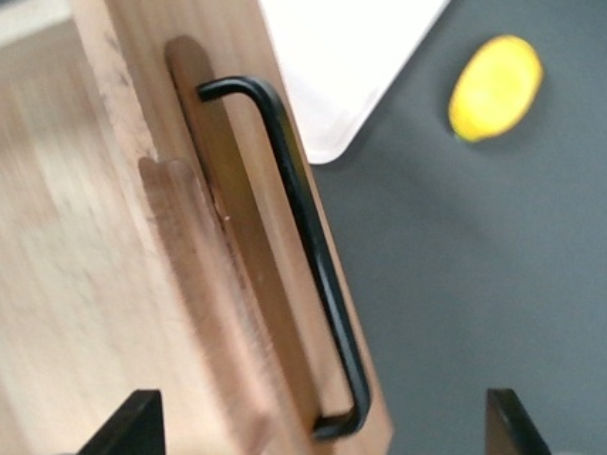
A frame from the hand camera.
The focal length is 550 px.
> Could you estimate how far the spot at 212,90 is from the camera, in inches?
Approximately 8.7 inches.
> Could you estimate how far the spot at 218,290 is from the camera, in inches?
Approximately 8.8 inches.
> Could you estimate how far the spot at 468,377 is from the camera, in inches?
Approximately 20.2 inches.
